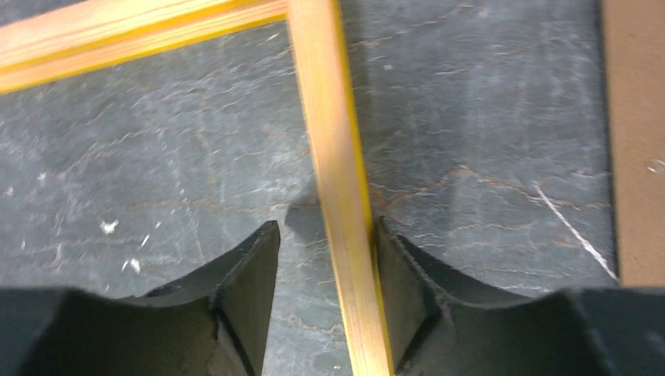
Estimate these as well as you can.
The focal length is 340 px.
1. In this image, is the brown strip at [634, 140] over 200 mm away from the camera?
No.
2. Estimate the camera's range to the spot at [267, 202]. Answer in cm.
It's roughly 16.1 cm from the lens.
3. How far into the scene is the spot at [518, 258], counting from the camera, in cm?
14.3 cm or so.
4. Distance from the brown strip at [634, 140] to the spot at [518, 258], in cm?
Approximately 6.0 cm.
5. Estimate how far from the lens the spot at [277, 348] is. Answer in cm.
Roughly 18.0 cm from the viewpoint.
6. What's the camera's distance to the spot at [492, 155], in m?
Maybe 0.136 m.
